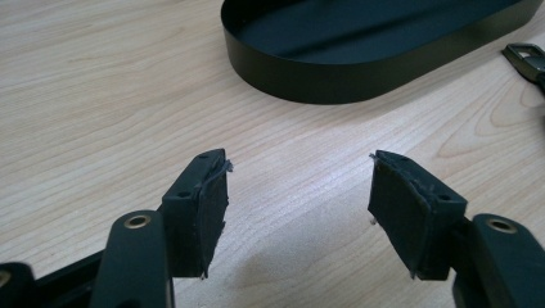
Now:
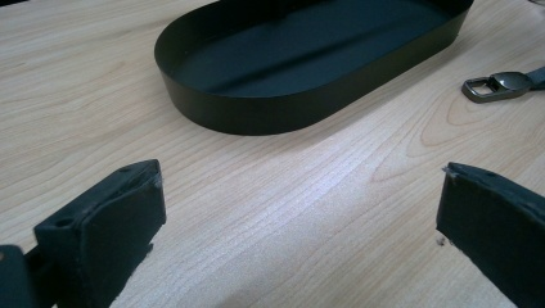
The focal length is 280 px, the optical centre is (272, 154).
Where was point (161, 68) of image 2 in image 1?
[228, 30]
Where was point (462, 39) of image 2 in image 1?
[538, 19]
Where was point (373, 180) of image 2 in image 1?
[439, 155]
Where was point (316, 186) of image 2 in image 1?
hidden
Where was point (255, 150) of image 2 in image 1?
[317, 118]
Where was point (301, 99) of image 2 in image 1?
[370, 69]
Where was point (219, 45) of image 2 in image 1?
[276, 15]
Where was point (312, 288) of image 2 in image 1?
[379, 250]
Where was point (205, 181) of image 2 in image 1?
[268, 143]
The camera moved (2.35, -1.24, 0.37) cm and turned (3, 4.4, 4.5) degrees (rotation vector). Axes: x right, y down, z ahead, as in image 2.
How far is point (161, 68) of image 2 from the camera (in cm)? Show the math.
Same point in image 1: (228, 30)
Lens distortion: small
Corrected for the turn = (228, 30) rotated by (-3, -4.4, -4.5) degrees = (198, 50)
Parallax in x = 198 - 161 = 37 px
Pixels from centre = 198 - 272 = -74 px
Depth = (focal length * move right - pixels from centre * move ahead) / parallax = (280 * 2.35 - (-74) * 0.37) / 37 = (658 - (-27.38)) / 37 = 685.38 / 37 = 18.5 cm
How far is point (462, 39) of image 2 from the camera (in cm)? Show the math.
Same point in image 1: (538, 19)
Lens distortion: small
Corrected for the turn = (538, 19) rotated by (-3, -4.4, -4.5) degrees = (485, 27)
Parallax in x = 485 - 462 = 23 px
Pixels from centre = 485 - 272 = 213 px
Depth = (focal length * move right - pixels from centre * move ahead) / parallax = (280 * 2.35 - 213 * 0.37) / 23 = (658 - 78.81) / 23 = 579.19 / 23 = 25.2 cm
